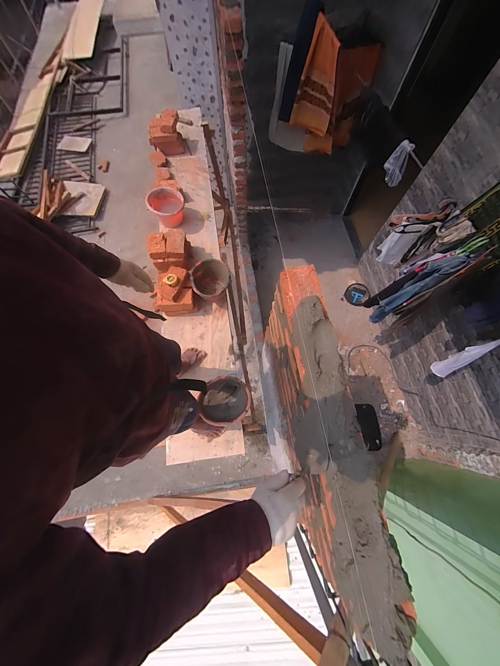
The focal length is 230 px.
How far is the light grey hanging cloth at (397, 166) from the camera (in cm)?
135.1
